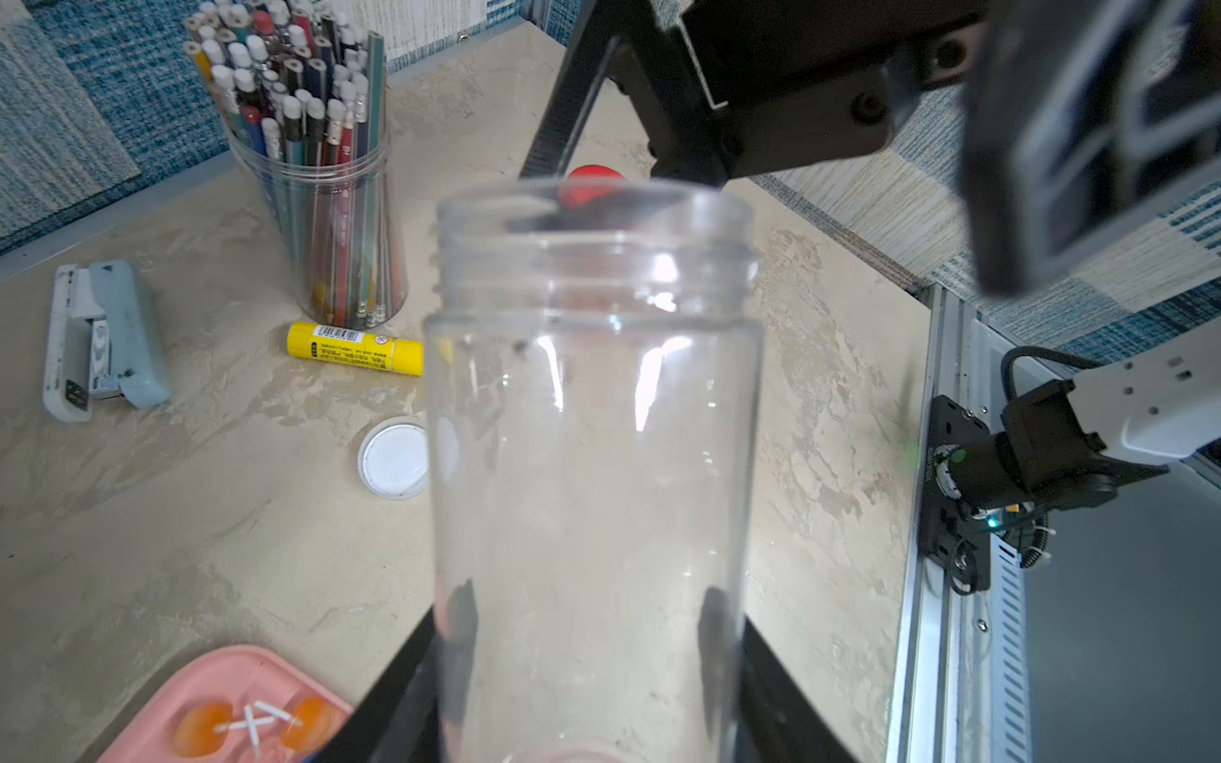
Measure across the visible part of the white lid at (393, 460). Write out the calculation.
Actual span ≈ 5.5 cm
Opposite edges: (393, 418), (393, 499)
Span in pixels = 499 − 418 = 81 px
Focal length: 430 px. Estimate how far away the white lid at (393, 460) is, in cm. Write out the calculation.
Depth = focal length × actual span / span in pixels = 430 × 5.5 / 81 = 29.2 cm
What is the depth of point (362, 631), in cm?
26.1
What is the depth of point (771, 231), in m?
0.566
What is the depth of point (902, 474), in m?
0.443
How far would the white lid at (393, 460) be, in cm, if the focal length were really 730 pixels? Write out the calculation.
Depth = focal length × actual span / span in pixels = 730 × 5.5 / 81 = 49.6 cm
